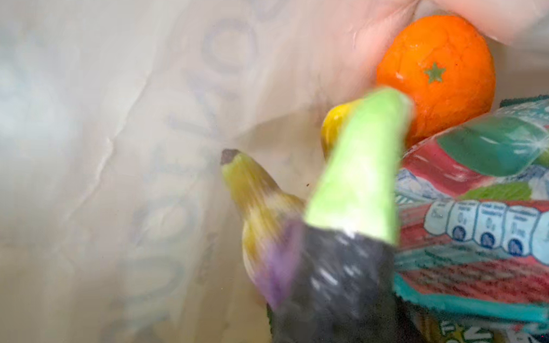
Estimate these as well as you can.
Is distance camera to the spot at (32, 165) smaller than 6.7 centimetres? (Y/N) N
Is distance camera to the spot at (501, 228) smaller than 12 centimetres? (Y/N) Y
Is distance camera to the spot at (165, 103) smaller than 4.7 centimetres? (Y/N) N
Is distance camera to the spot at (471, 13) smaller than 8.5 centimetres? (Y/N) N
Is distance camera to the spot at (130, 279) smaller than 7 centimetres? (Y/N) N
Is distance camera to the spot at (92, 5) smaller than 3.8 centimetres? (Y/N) N
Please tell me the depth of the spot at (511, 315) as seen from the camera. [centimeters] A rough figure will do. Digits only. 9
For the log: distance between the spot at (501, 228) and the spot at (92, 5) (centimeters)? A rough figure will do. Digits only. 11
